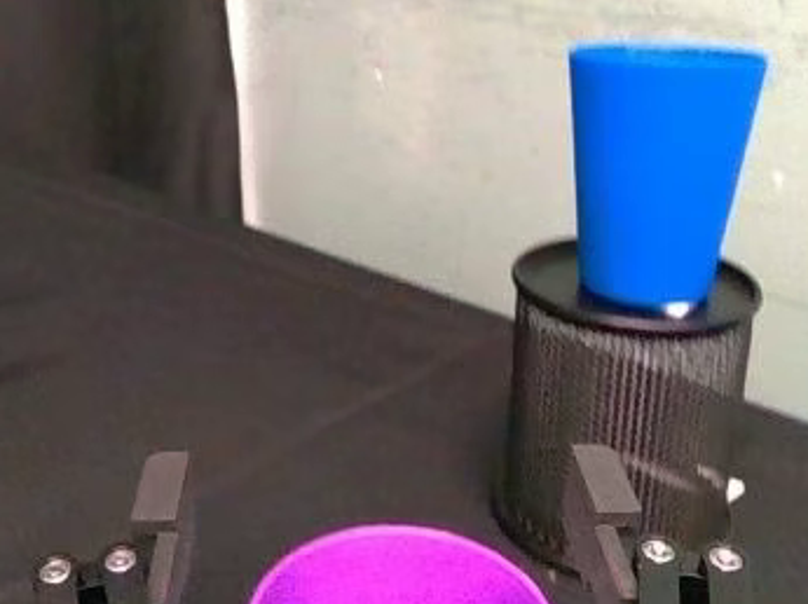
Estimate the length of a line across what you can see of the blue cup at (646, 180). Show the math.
Real size: about 4.9 cm
Endpoints: (577, 180), (736, 180)
Size in pixels = 736 - 577 = 159 px
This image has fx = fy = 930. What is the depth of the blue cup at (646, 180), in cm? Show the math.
Distance from the camera = focal length * real size / size in pixels = 930 * 4.9 / 159 = 28.7 cm
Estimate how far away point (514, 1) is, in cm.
81.5
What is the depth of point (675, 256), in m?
0.300
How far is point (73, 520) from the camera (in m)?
0.346
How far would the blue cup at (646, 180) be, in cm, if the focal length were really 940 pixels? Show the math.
Distance from the camera = focal length * real size / size in pixels = 940 * 4.9 / 159 = 29.0 cm
